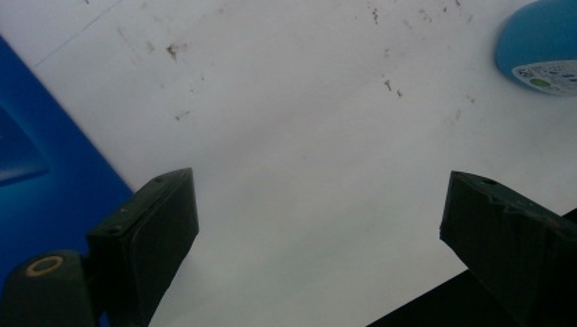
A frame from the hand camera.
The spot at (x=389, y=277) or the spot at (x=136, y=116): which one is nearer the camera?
the spot at (x=136, y=116)
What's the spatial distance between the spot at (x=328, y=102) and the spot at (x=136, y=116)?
approximately 12.9 cm
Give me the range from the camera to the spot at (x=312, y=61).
approximately 19.4 cm
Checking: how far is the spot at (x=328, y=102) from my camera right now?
approximately 20.0 cm
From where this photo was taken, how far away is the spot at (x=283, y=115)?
approximately 20.1 cm
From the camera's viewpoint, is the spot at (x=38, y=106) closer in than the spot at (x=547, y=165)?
yes
